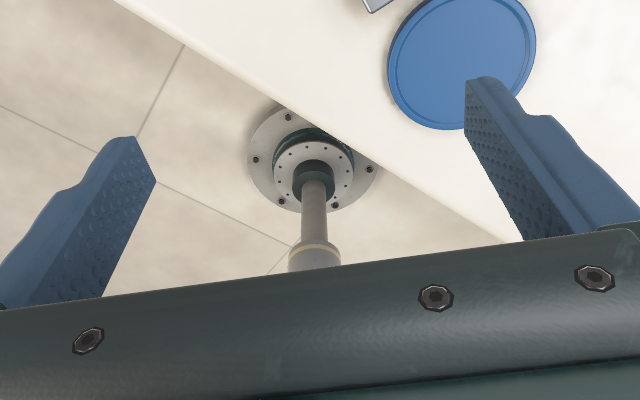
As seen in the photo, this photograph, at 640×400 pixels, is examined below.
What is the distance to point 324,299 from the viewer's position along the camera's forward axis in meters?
0.063

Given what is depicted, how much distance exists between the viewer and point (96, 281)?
0.385ft

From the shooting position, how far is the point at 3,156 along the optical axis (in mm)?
1286

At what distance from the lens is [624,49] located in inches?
12.48

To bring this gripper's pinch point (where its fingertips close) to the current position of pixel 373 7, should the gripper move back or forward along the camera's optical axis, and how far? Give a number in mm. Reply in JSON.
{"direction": "forward", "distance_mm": 117}

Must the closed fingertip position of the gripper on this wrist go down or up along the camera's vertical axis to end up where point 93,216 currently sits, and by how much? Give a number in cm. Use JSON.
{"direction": "down", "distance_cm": 2.7}

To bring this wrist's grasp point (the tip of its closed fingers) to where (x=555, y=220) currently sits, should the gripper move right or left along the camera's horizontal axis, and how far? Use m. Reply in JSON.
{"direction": "right", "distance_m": 0.054}

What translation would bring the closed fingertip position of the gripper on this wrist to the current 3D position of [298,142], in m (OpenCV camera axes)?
(-0.050, -0.129, 1.008)

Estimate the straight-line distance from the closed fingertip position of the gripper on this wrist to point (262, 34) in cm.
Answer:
18.4

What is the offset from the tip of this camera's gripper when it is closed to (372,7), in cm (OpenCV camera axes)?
(3.9, -9.5, 11.7)

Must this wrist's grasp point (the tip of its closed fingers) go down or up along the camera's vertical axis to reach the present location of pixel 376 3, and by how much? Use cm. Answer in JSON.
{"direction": "up", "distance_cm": 9.7}

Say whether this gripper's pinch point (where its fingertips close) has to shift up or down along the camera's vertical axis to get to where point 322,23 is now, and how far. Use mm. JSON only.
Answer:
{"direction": "up", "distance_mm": 99}

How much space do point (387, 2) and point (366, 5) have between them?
0.013 m

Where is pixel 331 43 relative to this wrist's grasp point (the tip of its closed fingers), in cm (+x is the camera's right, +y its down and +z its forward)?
(1.5, -8.8, 16.0)

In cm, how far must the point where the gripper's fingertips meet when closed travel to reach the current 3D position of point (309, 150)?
102.0

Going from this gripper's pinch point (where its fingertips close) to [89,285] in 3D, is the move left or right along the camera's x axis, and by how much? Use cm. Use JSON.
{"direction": "left", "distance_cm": 5.3}

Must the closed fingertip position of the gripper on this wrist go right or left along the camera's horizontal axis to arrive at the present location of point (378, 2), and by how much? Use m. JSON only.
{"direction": "right", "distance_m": 0.042}

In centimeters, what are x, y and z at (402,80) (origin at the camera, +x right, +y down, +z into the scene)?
(6.0, -8.7, 32.1)
